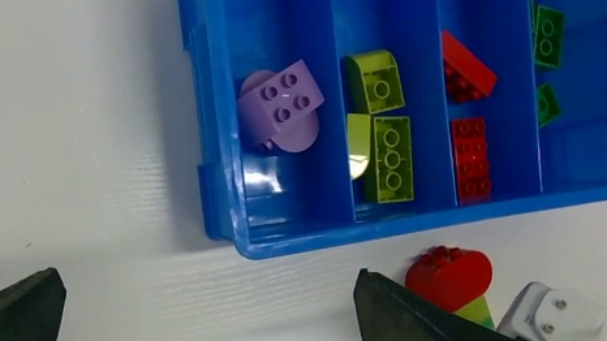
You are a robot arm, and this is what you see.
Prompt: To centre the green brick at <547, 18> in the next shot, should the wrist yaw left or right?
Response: right

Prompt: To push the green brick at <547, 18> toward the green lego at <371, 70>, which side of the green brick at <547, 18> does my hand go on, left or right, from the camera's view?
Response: right

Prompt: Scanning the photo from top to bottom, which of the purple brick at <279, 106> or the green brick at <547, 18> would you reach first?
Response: the green brick

